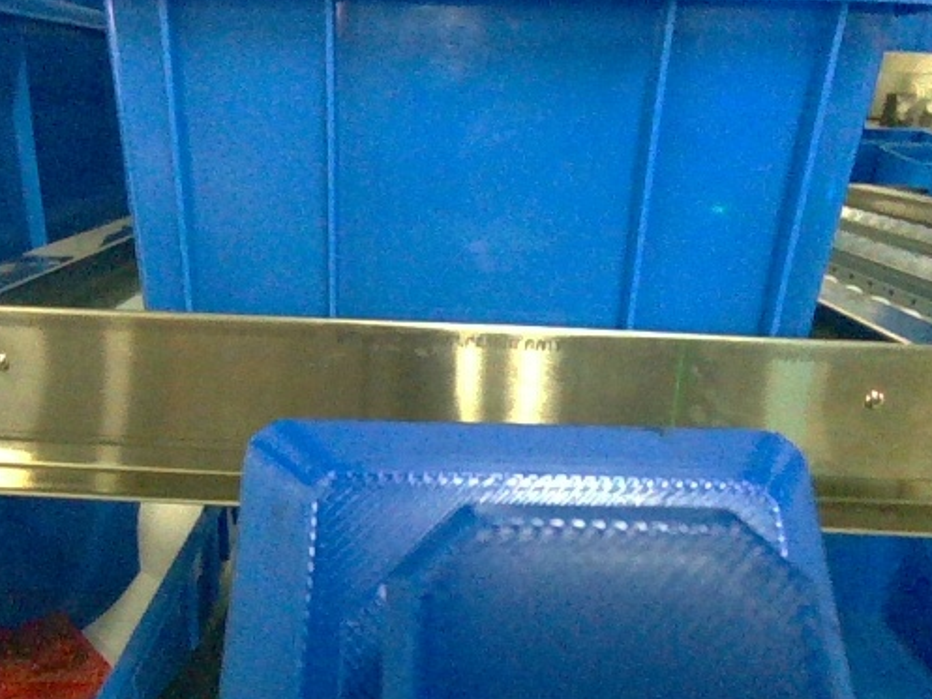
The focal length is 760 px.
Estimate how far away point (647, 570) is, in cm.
6.8
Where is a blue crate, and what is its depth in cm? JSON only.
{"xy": [646, 521], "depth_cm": 7.1}
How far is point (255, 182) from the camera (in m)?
0.33
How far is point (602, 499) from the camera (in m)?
0.07
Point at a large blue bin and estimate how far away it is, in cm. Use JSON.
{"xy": [370, 132], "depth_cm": 32.1}
